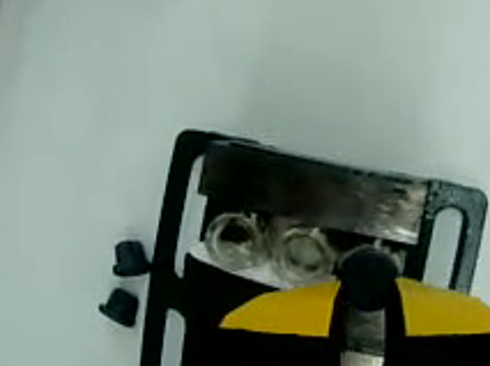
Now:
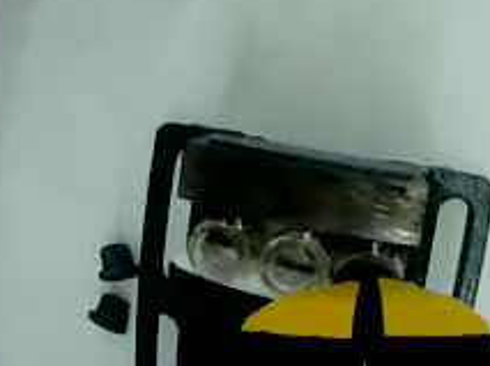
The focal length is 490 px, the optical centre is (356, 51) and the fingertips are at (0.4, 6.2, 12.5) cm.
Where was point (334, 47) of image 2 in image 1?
[341, 63]
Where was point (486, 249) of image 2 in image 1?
[478, 255]
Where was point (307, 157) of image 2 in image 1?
[314, 161]
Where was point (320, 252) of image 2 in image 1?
[327, 247]
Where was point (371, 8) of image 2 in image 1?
[375, 27]
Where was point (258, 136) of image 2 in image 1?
[271, 145]
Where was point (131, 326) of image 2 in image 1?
[139, 320]
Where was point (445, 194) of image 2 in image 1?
[441, 204]
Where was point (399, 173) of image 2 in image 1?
[400, 179]
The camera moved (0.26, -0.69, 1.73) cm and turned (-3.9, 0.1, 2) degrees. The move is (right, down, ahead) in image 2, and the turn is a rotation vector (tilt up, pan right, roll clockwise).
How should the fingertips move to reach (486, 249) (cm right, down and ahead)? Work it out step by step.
In image 1: (478, 255)
Lens distortion: large, but it has little effect on this depth
With the camera's turn undone = (478, 255) rotated by (3.9, -0.1, -2) degrees = (480, 213)
Disparity in y = 213 - 249 = -36 px
Pixels from centre = 213 - 51 = 162 px
Depth = (focal length × move down - pixels from centre × move ahead) / disparity = (490 × (-0.69) - 162 × 1.73) / (-36) = (-338.1 - 280.26) / (-36) = -618.36 / (-36) = 17.2 cm
Right of the camera ≈ 5.0 cm
Down from the camera ≈ 7.6 cm
Offset = (right, down, depth) - fingertips = (5.0, 7.6, 17.2) - (0.4, 6.2, 12.5) = (4.6, 1.4, 4.7) cm
Is that point where the fingertips would close? no
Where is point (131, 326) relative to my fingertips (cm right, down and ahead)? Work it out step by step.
In image 1: (139, 320)
Lens distortion: large, but it has little effect on this depth
With the camera's turn undone = (139, 320) rotated by (3.9, -0.1, -2) degrees = (154, 285)
Disparity in y = 285 - 326 = -41 px
Pixels from centre = 285 - 51 = 234 px
Depth = (focal length × move down - pixels from centre × move ahead) / disparity = (490 × (-0.69) - 234 × 1.73) / (-41) = (-338.1 - 404.82) / (-41) = -742.92 / (-41) = 18.1 cm
Right of the camera ≈ -10.3 cm
Down from the camera ≈ 12.6 cm
Offset = (right, down, depth) - fingertips = (-10.3, 12.6, 18.1) - (0.4, 6.2, 12.5) = (-10.7, 6.4, 5.6) cm
Is that point where the fingertips would close? no
